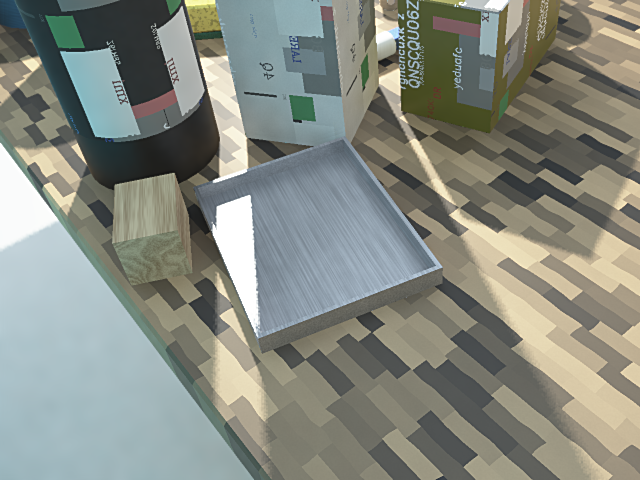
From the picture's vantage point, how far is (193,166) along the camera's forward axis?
440 millimetres

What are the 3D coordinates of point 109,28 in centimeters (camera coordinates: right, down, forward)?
(-10.8, -10.8, 36.1)

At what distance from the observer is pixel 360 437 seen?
304mm

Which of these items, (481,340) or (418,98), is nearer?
(481,340)

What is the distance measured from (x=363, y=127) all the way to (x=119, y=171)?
15.7 cm

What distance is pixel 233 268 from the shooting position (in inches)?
14.93

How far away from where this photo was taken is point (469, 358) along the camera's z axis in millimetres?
326

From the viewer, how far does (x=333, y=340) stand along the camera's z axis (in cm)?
34.2

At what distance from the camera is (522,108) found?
0.456 meters

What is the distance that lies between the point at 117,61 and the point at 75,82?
0.096 ft

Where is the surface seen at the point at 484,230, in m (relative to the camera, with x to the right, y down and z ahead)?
(0.090, -0.005, 0.383)

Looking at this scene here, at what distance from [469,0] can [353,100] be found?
0.090 metres

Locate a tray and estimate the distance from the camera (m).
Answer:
[313, 242], 0.386 m

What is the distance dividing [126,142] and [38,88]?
17.6 cm

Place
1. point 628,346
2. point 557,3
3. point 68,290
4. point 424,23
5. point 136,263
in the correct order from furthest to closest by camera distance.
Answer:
1. point 68,290
2. point 557,3
3. point 424,23
4. point 136,263
5. point 628,346

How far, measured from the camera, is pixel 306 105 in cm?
42.9

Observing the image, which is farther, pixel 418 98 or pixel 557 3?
pixel 557 3

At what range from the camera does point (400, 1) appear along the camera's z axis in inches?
16.19
